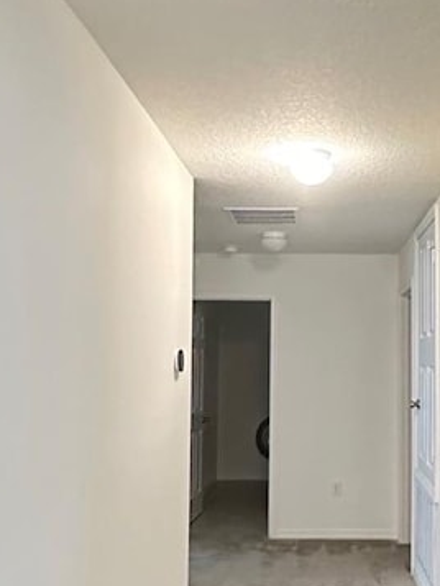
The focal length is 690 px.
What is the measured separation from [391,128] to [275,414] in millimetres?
3481

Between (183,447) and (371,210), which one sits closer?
(183,447)

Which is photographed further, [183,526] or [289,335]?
[289,335]

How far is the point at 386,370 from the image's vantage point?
5608 millimetres

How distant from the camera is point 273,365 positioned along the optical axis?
5.76 m

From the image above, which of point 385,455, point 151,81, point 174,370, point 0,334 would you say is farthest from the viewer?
point 385,455

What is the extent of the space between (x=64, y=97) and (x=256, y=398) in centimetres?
699

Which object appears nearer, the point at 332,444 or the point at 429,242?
the point at 429,242

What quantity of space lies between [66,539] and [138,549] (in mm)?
707

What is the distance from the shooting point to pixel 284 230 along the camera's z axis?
15.7ft

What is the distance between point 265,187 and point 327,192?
0.35 meters

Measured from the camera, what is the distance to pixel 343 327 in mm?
5689

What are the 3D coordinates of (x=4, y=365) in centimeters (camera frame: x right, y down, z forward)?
(-43, 15, 150)

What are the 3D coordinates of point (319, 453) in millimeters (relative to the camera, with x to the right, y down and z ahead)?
(836, 1346, 5638)

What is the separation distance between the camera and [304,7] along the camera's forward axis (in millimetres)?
1776

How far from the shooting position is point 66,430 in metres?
1.82

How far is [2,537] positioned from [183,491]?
1.84 m

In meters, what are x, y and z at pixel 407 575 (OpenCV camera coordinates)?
(1.30, 1.96, 4.56)

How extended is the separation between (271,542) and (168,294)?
10.8 ft

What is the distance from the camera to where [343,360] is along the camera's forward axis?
18.6 feet

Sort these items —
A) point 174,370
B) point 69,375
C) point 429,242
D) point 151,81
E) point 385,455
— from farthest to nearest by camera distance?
point 385,455 > point 429,242 > point 174,370 > point 151,81 > point 69,375

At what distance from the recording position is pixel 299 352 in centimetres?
572

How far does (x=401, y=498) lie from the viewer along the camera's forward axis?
17.9 ft
